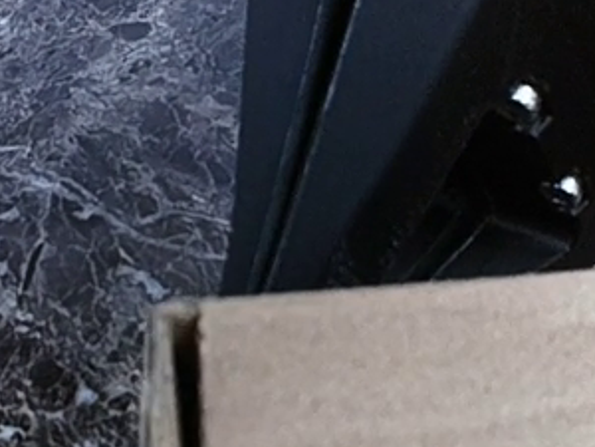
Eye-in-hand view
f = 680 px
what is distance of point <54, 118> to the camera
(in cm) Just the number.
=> 22.0
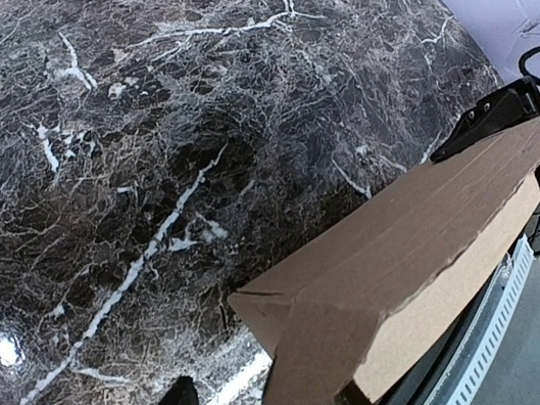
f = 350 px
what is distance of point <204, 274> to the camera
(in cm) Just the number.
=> 23.7
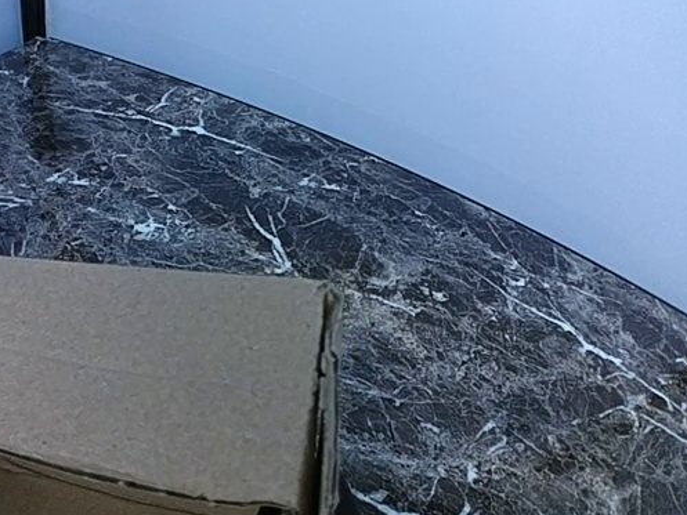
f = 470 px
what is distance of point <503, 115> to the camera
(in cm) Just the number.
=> 50.0
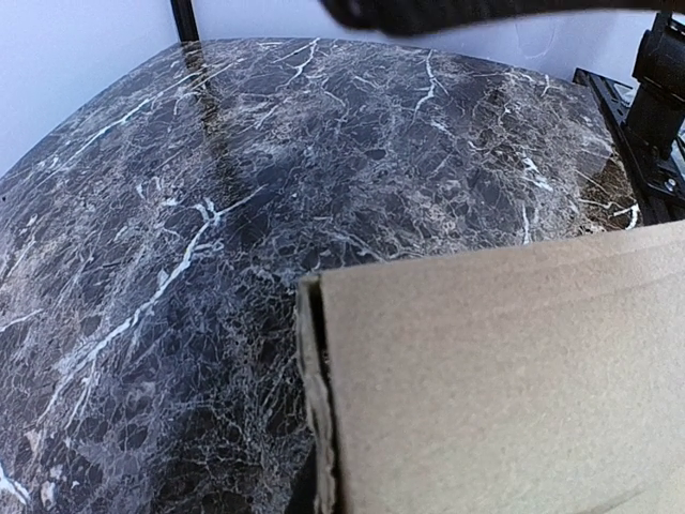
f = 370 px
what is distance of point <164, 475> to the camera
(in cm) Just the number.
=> 14.5
